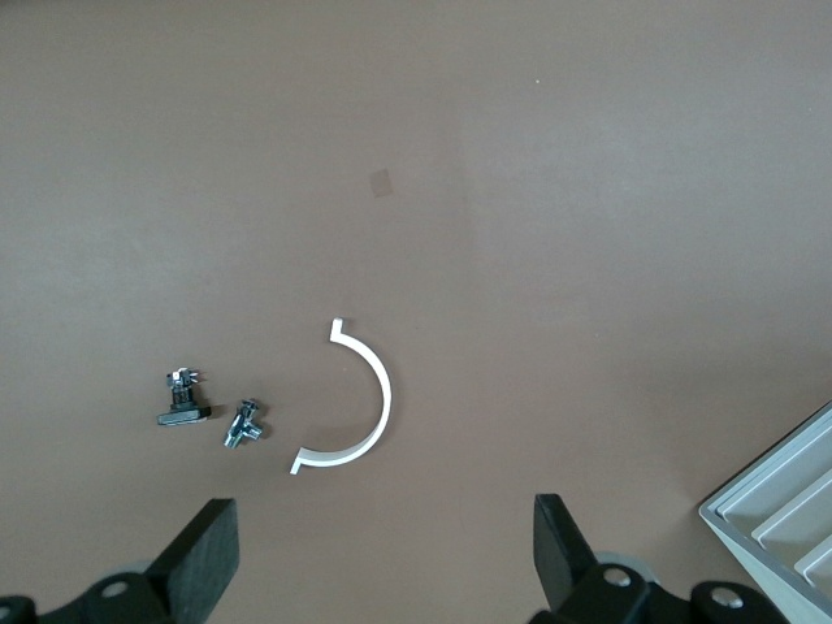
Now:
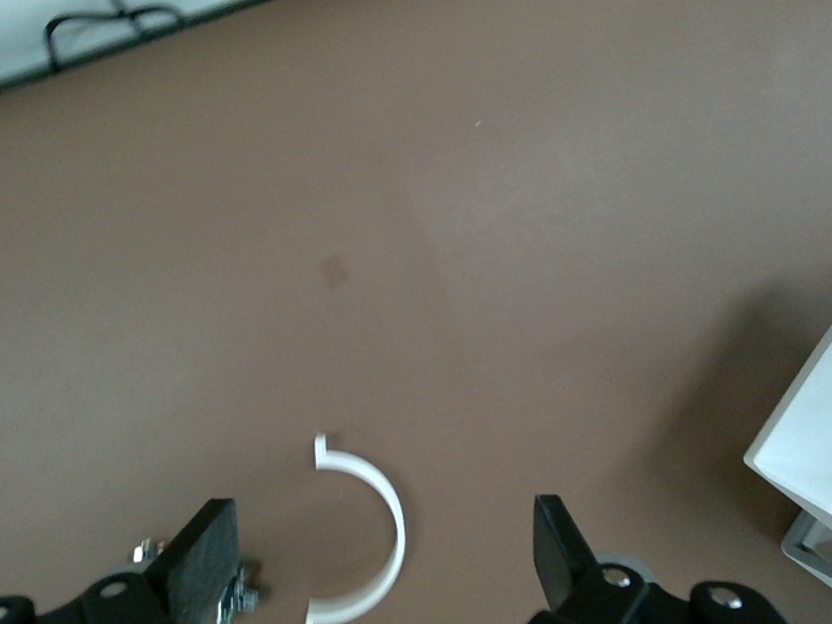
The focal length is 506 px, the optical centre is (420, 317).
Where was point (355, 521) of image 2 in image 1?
[351, 394]
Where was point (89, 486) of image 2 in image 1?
[147, 312]
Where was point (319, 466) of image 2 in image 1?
[331, 340]
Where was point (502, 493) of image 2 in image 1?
[476, 403]
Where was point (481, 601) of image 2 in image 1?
[437, 484]
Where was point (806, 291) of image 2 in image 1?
[790, 301]
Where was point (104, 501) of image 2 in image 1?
[157, 326]
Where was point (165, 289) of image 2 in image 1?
[238, 164]
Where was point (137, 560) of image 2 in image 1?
[174, 378]
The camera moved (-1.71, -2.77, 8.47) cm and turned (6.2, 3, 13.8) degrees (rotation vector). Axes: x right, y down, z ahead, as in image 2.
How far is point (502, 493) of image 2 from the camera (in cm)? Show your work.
Match in image 1: (476, 403)
Lens distortion: small
Without the rotation = (476, 403) rotated by (-6.2, -3, -13.8) degrees = (476, 446)
Parallax in y = 446 - 493 = -47 px
Pixels from centre = 446 - 317 = 129 px
Depth = (focal length × move down - pixels from centre × move ahead) / parallax = (506 × (-2.77) - 129 × 8.47) / (-47) = (-1401.62 - 1092.63) / (-47) = -2494.25 / (-47) = 53.1 cm
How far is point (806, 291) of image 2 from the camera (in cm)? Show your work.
Match in image 1: (790, 301)
Lens distortion: small
Without the rotation = (790, 301) rotated by (-6.2, -3, -13.8) degrees = (741, 274)
Parallax in x = 741 - 806 = -65 px
Pixels from centre = 741 - 420 = 321 px
Depth = (focal length × move right - pixels from centre × move ahead) / parallax = (506 × (-1.71) - 321 × 8.47) / (-65) = (-865.26 - 2718.87) / (-65) = -3584.13 / (-65) = 55.1 cm
